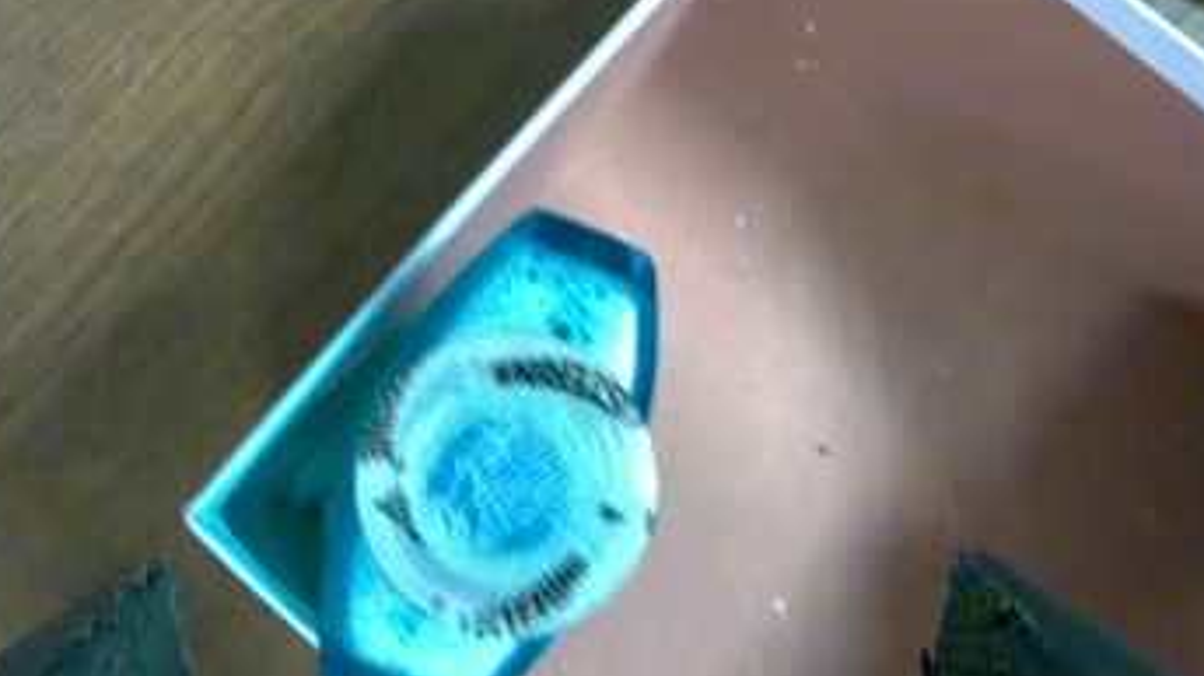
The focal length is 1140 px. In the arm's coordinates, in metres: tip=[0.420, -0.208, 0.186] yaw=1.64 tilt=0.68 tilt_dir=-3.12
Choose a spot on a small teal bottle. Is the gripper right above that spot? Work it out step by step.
Small teal bottle: pixel (491, 499)
Where the gripper would land: (551, 592)
Gap right in the image ≈ -0.006 m
Gap up in the image ≈ 0.009 m
Image right, in the arm's axes = (cos(yaw), sin(yaw)) = (cos(1.64), sin(1.64)) = (-0.069, 0.998)
Image up, in the arm's axes = (-sin(yaw), cos(yaw)) = (-0.998, -0.069)
Move = gap right · image right + gap up · image up = -0.006 · (-0.069, 0.998) + 0.009 · (-0.998, -0.069) = (-0.009, -0.007) m
New position = tip + move = (0.420, -0.208) + (-0.009, -0.007) = (0.411, -0.215) m
Length of the move = √((-0.009)² + (-0.007)²) = 0.011 m
Lined up (within 0.02 m)? 0.011 < 0.02, so yes
